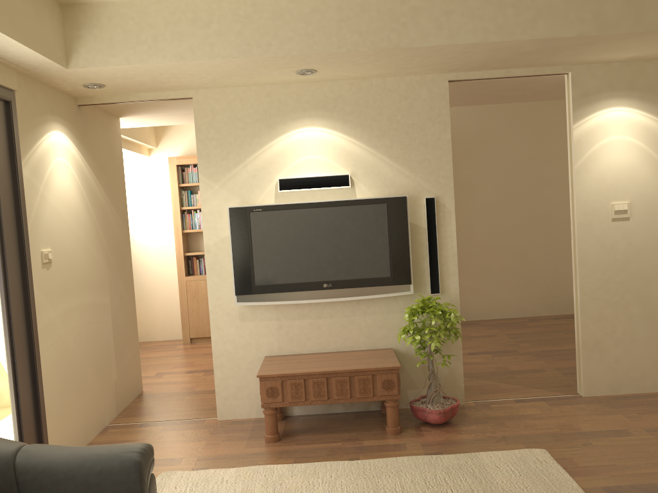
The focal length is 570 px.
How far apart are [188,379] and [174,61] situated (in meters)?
3.35

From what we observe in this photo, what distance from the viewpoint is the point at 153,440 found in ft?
13.8

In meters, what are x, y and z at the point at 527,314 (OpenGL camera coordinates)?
(2.71, -0.93, -7.77)

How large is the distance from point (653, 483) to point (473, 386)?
1912mm

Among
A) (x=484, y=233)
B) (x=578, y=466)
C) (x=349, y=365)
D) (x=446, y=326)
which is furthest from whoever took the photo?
(x=484, y=233)

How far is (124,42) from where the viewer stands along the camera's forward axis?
3.59m

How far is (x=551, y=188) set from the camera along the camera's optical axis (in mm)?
7665

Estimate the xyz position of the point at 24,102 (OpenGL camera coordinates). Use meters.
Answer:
(-1.94, 0.92, -3.63)

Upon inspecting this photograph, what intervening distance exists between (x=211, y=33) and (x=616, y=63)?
3.06 meters

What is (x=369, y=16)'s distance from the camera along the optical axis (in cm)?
358

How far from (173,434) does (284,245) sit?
165 cm

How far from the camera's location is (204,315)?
24.4 ft

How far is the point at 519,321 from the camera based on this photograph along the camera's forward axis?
7.49 metres

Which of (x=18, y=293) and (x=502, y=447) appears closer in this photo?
(x=18, y=293)

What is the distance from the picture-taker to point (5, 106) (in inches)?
136

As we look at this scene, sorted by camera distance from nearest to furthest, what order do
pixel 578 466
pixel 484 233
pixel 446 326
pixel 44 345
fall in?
pixel 578 466
pixel 44 345
pixel 446 326
pixel 484 233

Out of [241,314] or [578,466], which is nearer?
[578,466]

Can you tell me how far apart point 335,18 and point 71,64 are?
5.53ft

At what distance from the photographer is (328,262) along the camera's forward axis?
14.3ft

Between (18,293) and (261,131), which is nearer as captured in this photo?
(18,293)

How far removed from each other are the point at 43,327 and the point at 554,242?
6.37 metres

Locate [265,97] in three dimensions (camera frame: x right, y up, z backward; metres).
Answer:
(-0.49, 1.14, -4.39)

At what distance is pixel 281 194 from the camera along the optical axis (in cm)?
443
